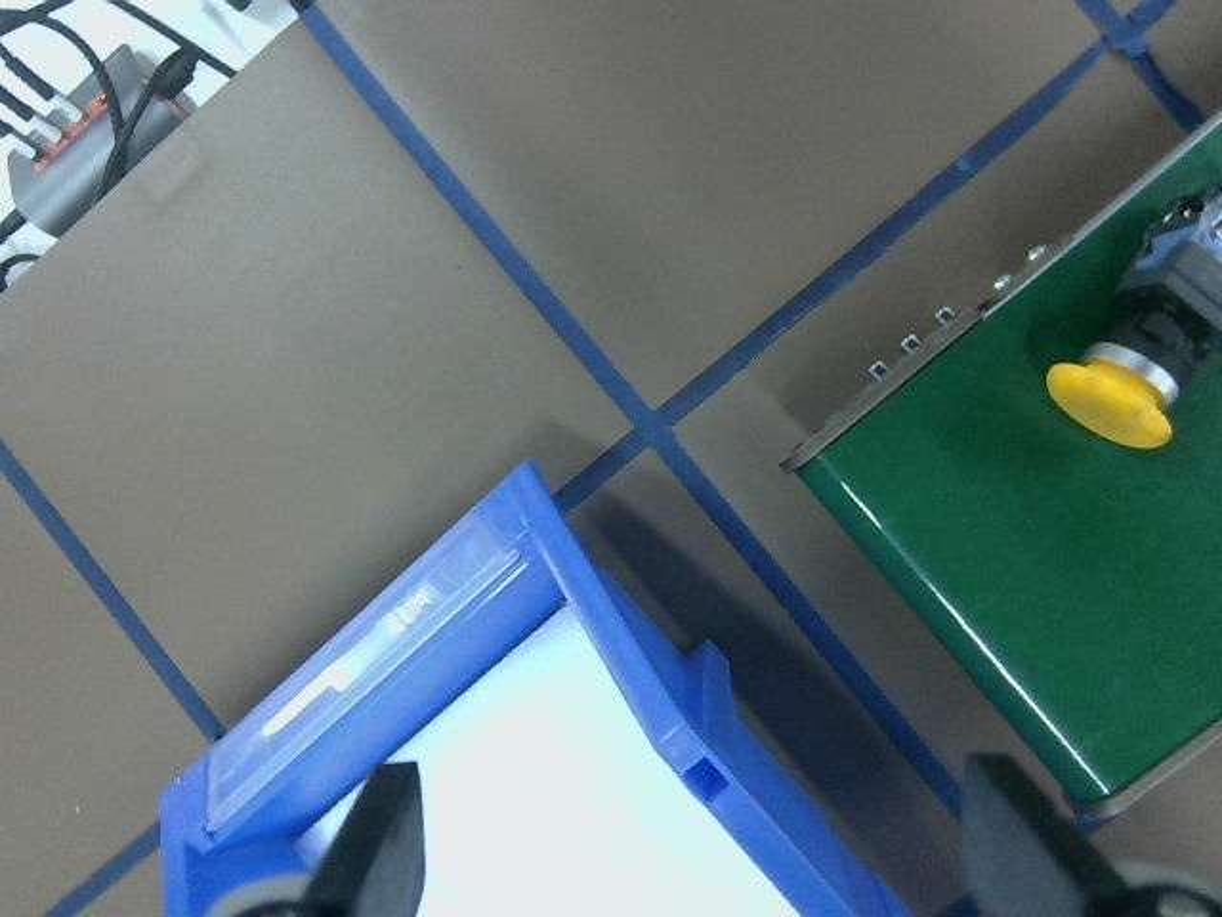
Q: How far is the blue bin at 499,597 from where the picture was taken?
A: The camera is 13.6 inches from the blue bin at 499,597.
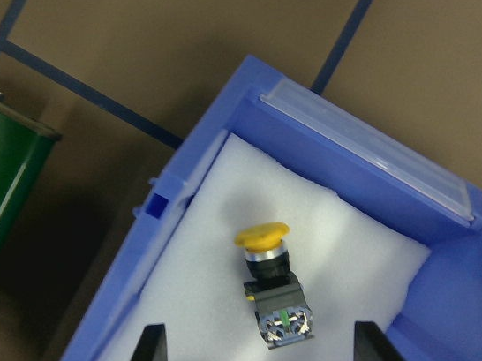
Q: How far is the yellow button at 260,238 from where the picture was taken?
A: The camera is 11.3 inches from the yellow button at 260,238.
